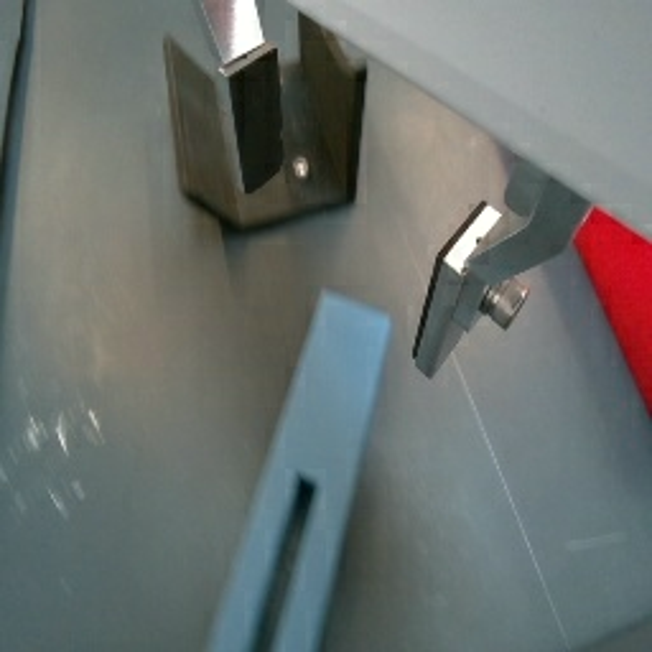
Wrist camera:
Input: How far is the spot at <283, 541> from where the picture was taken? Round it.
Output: 0.18 metres
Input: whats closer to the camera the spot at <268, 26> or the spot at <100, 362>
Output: The spot at <100, 362>
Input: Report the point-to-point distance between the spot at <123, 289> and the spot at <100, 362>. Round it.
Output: 0.04 metres
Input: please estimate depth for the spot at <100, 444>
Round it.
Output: 0.20 metres
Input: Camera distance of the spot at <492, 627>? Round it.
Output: 0.17 metres
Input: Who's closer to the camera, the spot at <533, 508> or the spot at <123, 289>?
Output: The spot at <533, 508>
